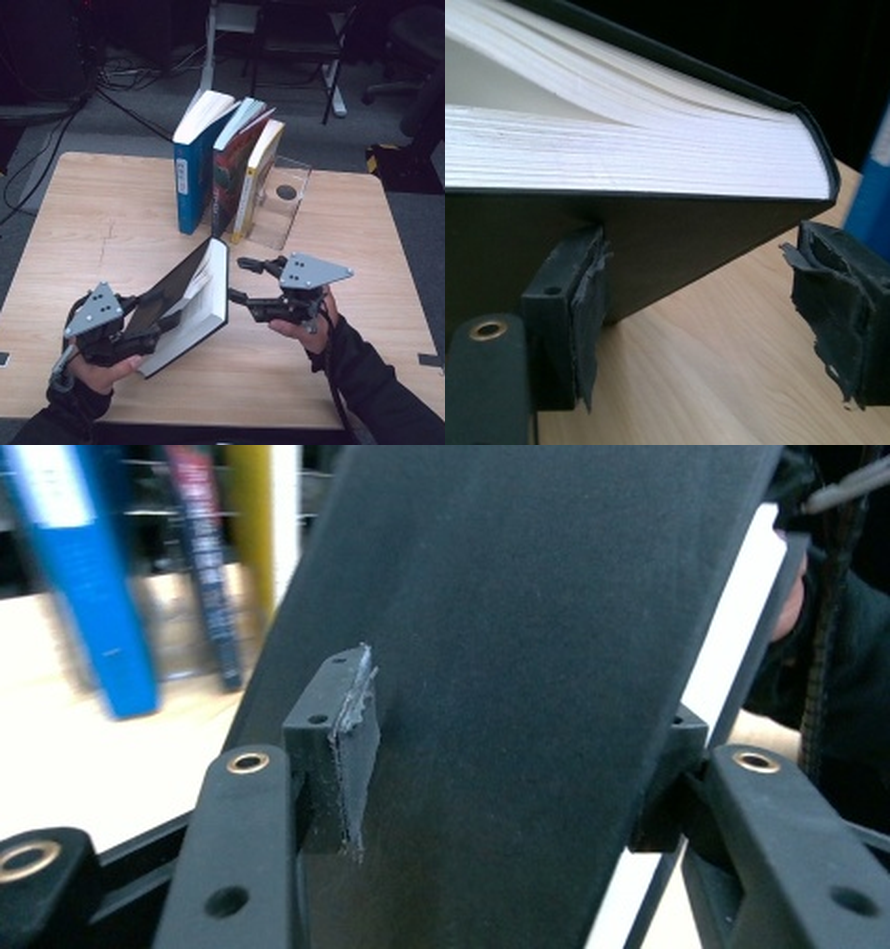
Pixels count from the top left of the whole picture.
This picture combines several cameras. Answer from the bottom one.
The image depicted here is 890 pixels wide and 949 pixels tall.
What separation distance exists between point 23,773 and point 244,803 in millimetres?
277

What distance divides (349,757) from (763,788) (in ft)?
0.219

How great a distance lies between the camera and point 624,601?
0.080 meters

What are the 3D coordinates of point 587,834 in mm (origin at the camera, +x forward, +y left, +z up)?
(75, -23, -23)

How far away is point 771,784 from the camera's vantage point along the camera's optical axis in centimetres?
6.5

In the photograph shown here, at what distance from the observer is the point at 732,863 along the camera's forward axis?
0.220ft

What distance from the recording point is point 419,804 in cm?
10.1

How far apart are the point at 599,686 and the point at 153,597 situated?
0.444 meters

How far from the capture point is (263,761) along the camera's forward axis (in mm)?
75

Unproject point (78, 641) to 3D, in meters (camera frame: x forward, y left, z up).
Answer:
(0.262, 0.212, 0.033)

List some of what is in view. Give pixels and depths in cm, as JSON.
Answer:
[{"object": "black cover", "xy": [546, 635], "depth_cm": 8.9}]

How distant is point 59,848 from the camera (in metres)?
0.058

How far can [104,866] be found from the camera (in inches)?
2.42

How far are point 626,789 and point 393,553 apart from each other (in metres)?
0.090

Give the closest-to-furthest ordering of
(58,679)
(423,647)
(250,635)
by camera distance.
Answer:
(423,647) < (58,679) < (250,635)

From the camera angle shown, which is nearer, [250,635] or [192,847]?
[192,847]

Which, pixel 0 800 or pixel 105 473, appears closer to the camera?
pixel 0 800

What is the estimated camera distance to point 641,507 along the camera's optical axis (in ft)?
0.273
